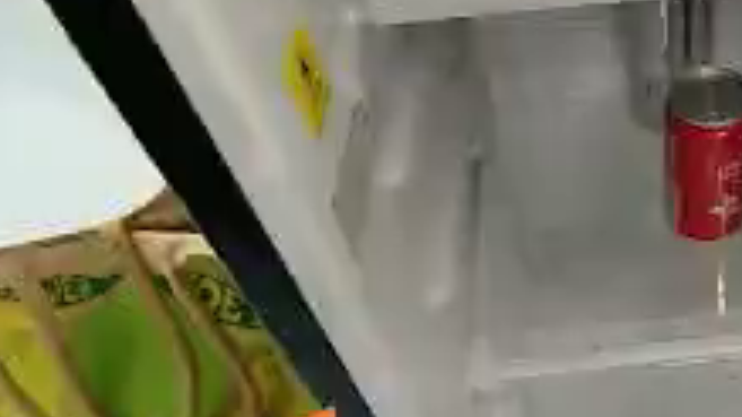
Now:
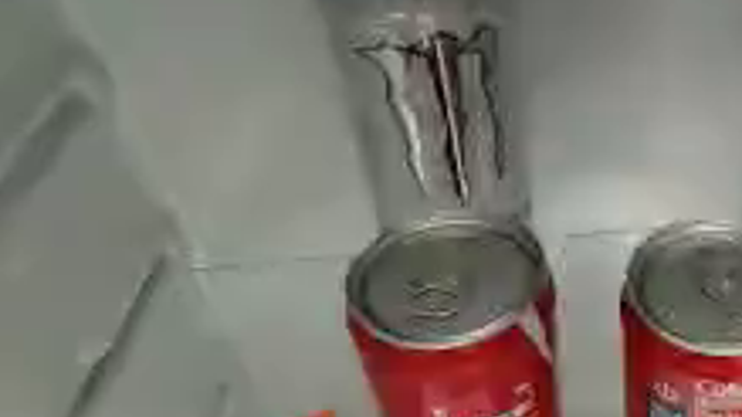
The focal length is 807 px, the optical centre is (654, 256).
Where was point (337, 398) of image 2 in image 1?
[569, 194]
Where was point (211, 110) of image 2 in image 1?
[527, 12]
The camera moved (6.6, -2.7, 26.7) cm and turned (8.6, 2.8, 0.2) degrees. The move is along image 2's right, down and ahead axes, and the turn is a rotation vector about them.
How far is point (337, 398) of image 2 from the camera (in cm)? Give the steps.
Match in image 1: (569, 194)
Lens distortion: small
Without the rotation = (569, 194) rotated by (-8.6, -2.8, -0.2) degrees = (529, 316)
Disparity in x = 529 - 337 = 192 px
Pixels from centre = 529 - 654 = -125 px
Depth = (focal length * move right - pixels from centre * move ahead) / disparity = (807 * 6.6 - (-125) * 26.7) / 192 = (5326.2 - (-3337.5)) / 192 = 8663.7 / 192 = 45.1 cm
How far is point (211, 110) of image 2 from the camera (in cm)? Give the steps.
Match in image 1: (527, 12)
Lens distortion: small
Without the rotation = (527, 12) rotated by (-8.6, -2.8, -0.2) degrees = (490, 138)
Disparity in x = 490 - 211 = 279 px
Pixels from centre = 490 - 654 = -164 px
Depth = (focal length * move right - pixels from centre * move ahead) / disparity = (807 * 6.6 - (-164) * 26.7) / 279 = (5326.2 - (-4378.8)) / 279 = 9705 / 279 = 34.8 cm
